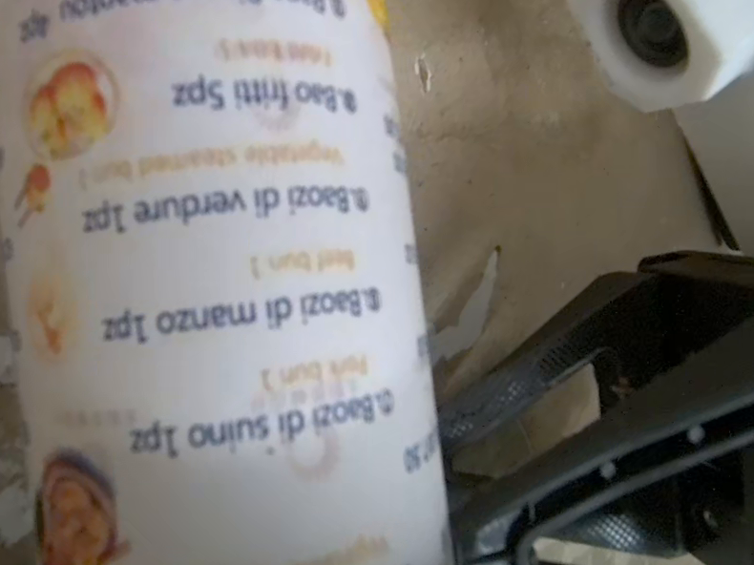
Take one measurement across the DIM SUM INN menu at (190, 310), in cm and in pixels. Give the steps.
Real size ≈ 5.5 cm
Edge pixels: (15, 330), (419, 286)
Size in pixels = √((419 - 15)² + (330 - 286)²) = 406 px
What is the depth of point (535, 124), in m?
0.198
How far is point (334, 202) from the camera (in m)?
0.083
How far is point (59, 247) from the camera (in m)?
0.078
